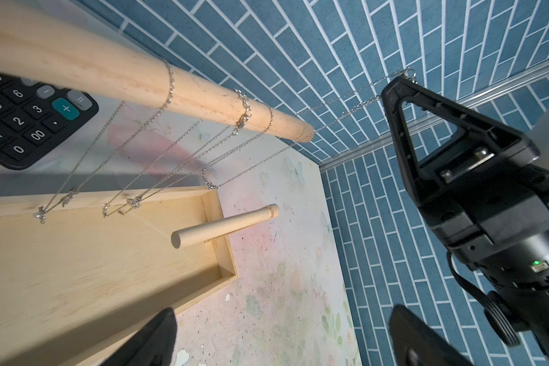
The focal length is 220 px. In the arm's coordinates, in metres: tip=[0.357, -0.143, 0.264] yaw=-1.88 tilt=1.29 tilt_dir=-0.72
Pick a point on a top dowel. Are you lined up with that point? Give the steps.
Top dowel: pixel (34, 46)
Going straight down, the gripper lands at: (79, 330)
Error right in the picture ≈ -0.103 m
Error up in the picture ≈ 0.049 m
Picture right, in the arm's axes = (cos(yaw), sin(yaw)) = (cos(-1.88), sin(-1.88)) = (-0.304, -0.953)
Picture up, in the arm's axes = (-sin(yaw), cos(yaw)) = (0.953, -0.304)
Move = error right × picture right + error up × picture up = -0.103 × (-0.304, -0.953) + 0.049 × (0.953, -0.304) = (0.078, 0.083) m
Target = tip + move = (0.357, -0.143) + (0.078, 0.083) = (0.435, -0.060) m
Length of the move = √(0.078² + 0.083²) = 0.114 m
Lined up (within 0.02 m)? 0.114 ≥ 0.02, so no
